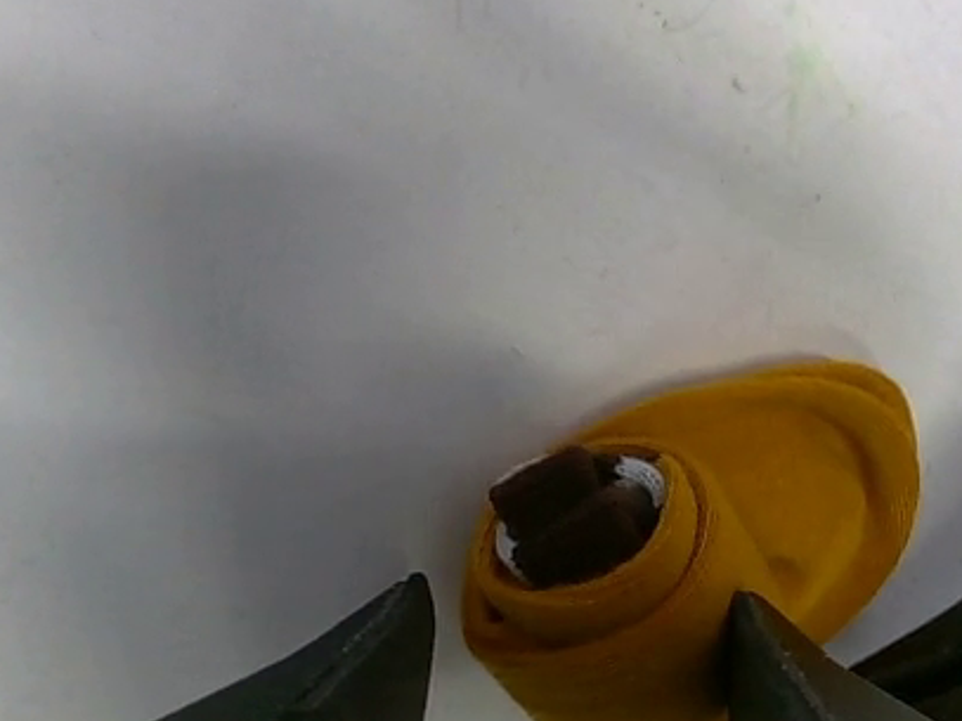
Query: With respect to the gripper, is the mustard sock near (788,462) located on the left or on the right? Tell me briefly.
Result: Right, as far as I can tell.
